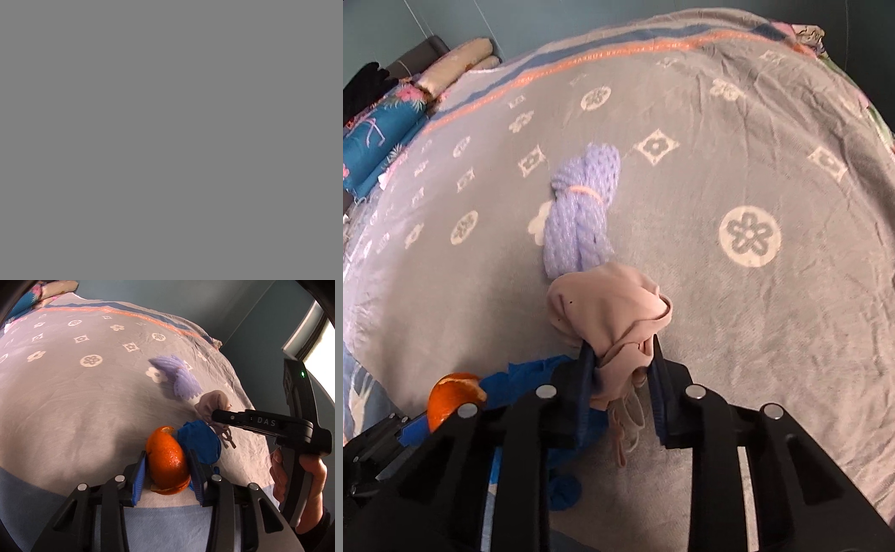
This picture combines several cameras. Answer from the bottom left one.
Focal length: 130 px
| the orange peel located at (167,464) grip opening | 33 millimetres |
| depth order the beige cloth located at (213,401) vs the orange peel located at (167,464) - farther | The beige cloth |
